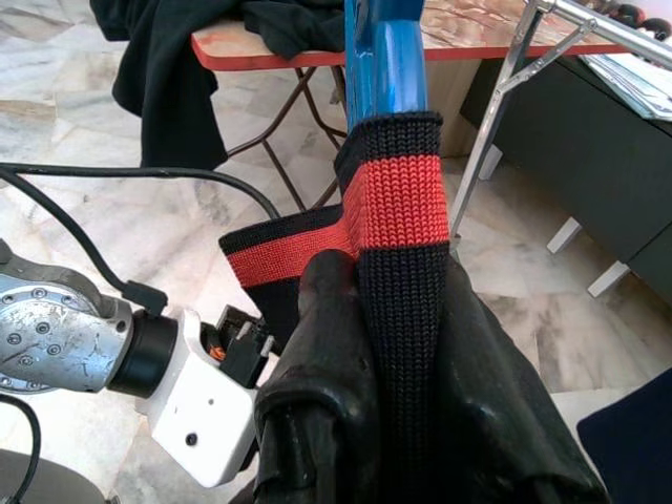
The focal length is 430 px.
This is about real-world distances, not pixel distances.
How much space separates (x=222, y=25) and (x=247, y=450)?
0.64 metres

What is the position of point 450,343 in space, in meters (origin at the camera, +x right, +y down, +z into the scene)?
(0.017, 0.014, 0.062)

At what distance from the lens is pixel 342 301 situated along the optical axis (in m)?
0.07

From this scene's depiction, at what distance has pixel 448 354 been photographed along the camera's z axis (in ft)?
0.20

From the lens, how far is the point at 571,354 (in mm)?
1162

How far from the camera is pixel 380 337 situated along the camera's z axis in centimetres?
6.3

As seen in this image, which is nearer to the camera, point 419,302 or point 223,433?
point 419,302

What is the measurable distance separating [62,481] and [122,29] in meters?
0.68

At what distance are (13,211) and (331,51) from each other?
967mm

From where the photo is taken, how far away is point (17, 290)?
0.22m

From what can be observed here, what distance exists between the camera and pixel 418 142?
0.206ft

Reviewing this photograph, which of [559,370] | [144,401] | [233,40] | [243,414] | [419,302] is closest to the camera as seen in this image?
[419,302]

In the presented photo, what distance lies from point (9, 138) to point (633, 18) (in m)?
1.95

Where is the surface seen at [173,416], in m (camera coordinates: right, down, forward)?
(-0.093, 0.097, 0.241)

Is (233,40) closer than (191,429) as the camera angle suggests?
No

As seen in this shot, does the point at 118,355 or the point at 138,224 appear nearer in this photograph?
the point at 118,355

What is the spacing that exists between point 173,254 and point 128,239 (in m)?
0.13

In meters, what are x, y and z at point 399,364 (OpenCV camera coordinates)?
(0.009, 0.017, 0.062)

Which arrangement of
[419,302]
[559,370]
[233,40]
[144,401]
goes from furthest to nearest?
[559,370] → [233,40] → [144,401] → [419,302]

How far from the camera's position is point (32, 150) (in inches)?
51.00

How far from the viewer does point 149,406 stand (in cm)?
25.9

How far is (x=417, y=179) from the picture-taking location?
6.2cm

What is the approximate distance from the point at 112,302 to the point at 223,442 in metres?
0.11
